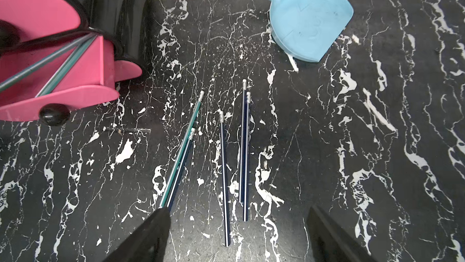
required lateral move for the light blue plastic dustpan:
right
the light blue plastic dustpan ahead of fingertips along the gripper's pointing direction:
31.6 cm
